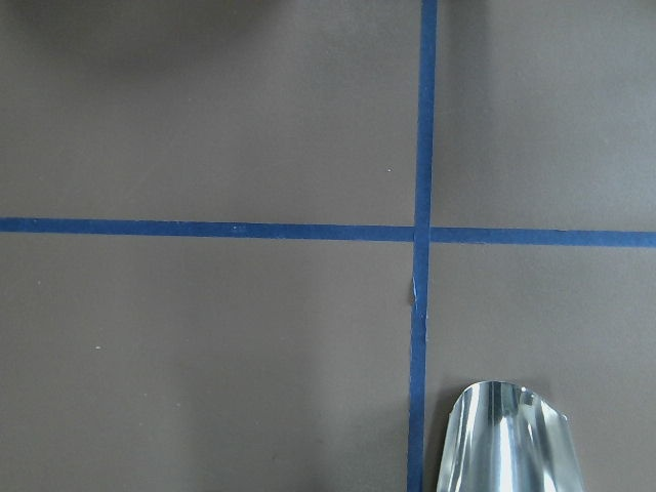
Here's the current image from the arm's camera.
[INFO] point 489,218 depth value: 305 mm
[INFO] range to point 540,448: 290 mm
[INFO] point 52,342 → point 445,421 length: 267 mm
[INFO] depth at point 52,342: 320 mm
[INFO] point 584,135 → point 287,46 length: 199 mm
